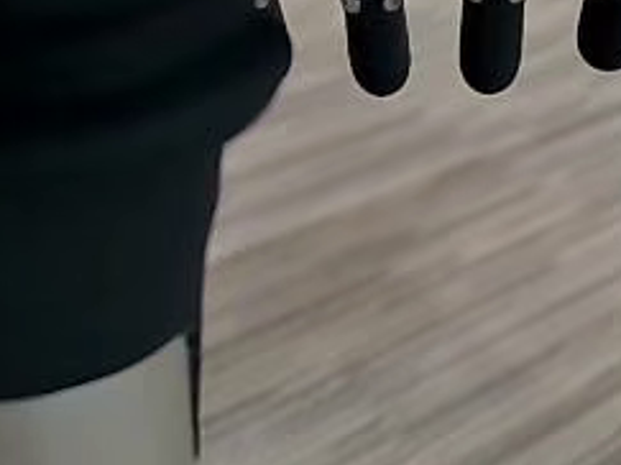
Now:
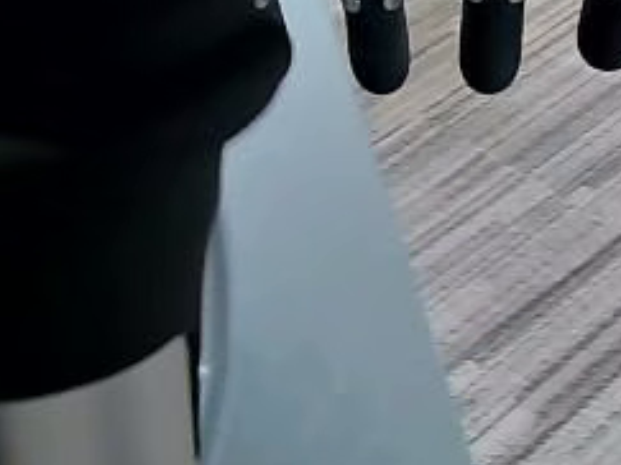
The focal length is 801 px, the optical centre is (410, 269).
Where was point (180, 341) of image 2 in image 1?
on the gripper
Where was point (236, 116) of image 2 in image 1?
on the gripper
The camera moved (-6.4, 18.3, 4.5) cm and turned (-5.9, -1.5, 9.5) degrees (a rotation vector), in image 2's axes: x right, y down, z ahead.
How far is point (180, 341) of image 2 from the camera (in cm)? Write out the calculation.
Match in image 1: it moves with the camera, so can't triangulate
Depth ≈ 8.0 cm
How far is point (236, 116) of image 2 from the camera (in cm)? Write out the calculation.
Match in image 1: it moves with the camera, so can't triangulate
Depth ≈ 7.0 cm
